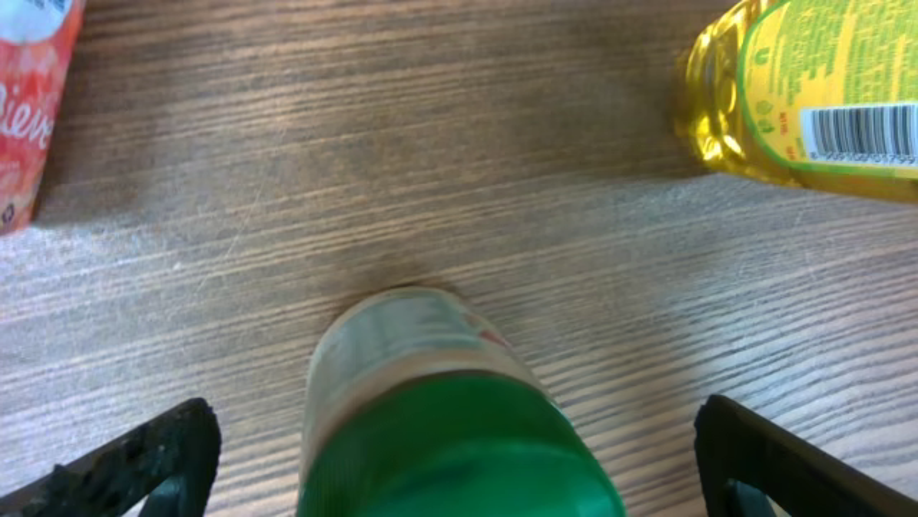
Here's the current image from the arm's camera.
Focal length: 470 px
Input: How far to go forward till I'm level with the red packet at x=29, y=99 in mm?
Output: 36
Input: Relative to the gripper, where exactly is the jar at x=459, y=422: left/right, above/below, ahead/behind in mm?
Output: 1 right, 9 up, 8 back
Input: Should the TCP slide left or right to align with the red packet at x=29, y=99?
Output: left
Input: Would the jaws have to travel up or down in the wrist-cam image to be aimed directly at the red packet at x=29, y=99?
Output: up
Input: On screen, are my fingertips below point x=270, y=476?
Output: no
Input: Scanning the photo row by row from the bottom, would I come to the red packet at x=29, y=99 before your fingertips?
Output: no
